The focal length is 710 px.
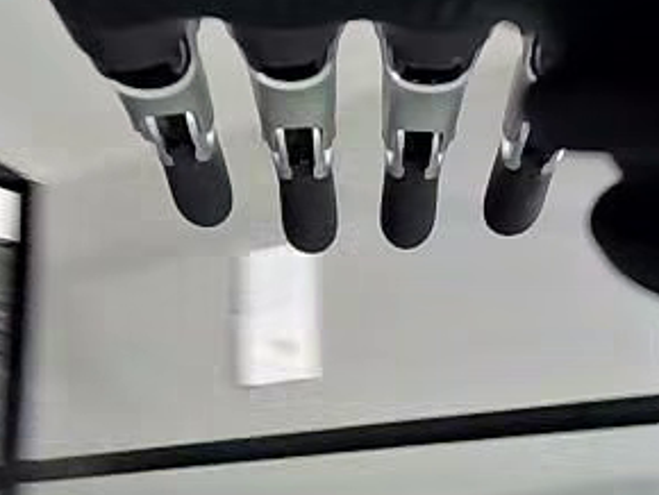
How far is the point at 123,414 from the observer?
2.881 ft

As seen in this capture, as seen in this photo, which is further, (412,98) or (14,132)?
(14,132)

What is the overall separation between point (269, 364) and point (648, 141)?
778mm

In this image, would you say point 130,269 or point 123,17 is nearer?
point 123,17

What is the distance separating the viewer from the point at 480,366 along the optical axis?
2.384 feet

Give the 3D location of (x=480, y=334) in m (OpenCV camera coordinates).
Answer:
(0.159, 0.092, 0.737)

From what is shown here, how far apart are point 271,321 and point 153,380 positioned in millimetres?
175

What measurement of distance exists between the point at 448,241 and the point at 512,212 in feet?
1.835

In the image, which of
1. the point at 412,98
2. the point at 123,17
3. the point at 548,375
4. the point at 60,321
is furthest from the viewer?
the point at 60,321

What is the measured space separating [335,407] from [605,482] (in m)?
0.288

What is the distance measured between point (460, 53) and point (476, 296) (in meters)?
0.628

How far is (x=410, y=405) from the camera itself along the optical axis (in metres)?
0.744

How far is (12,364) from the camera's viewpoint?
0.958 meters

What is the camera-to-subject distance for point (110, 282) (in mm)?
951

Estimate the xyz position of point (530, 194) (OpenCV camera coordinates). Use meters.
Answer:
(0.062, -0.016, 0.221)

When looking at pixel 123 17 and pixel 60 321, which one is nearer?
pixel 123 17

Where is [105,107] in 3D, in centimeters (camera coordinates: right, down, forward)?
(-27.8, -17.0, 91.8)

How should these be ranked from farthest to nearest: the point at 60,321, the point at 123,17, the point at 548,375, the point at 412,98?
the point at 60,321 → the point at 548,375 → the point at 412,98 → the point at 123,17

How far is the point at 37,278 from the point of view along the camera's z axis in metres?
1.002

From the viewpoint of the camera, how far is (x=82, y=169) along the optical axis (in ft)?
3.373

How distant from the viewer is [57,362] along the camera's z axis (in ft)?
3.099

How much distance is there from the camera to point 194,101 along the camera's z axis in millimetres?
139

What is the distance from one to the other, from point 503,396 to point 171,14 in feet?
2.189
